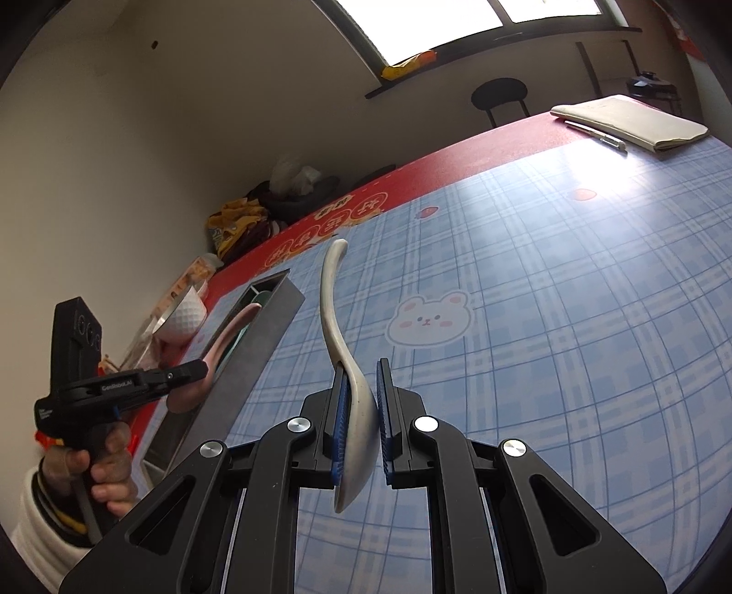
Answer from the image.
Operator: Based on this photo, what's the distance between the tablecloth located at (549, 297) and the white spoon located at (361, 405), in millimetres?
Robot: 132
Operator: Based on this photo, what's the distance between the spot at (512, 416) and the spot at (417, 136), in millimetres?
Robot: 1228
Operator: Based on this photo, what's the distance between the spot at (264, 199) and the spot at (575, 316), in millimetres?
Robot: 1179
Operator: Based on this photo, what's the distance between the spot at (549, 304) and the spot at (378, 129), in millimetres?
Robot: 1192
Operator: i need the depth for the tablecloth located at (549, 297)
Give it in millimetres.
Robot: 147
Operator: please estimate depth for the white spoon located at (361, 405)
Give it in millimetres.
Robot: 100
